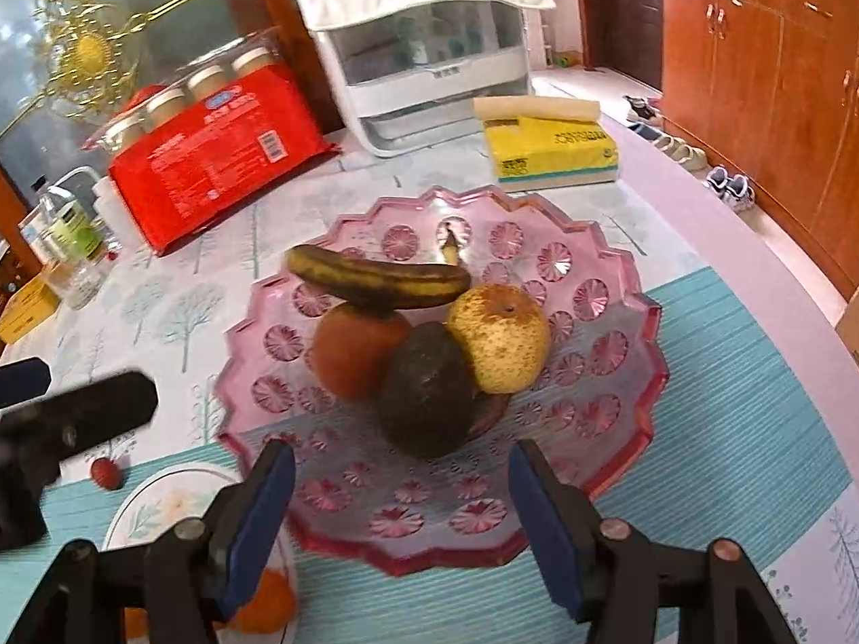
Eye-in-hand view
If the red-orange round fruit at x=355, y=343 and the yellow pear-like fruit at x=502, y=328 swapped places, which one would move leftward in the picture, the yellow pear-like fruit at x=502, y=328 or the red-orange round fruit at x=355, y=343?
[1] the red-orange round fruit [2] the yellow pear-like fruit
Answer:
[2]
Starting your eye at the red-orange round fruit at x=355, y=343 in the image and moving it to the stray red fruit at x=106, y=475, does your gaze move left or right?
[1] left [2] right
Answer:
[1]
Would it be wrong to say the part of the white plate at x=182, y=490 is in the right half of the picture?
[1] no [2] yes
Answer:
[2]
If the dark avocado is dragged toward the stray red fruit at x=106, y=475, which side of the dark avocado trails, left or right?
[1] right [2] left
Answer:
[1]
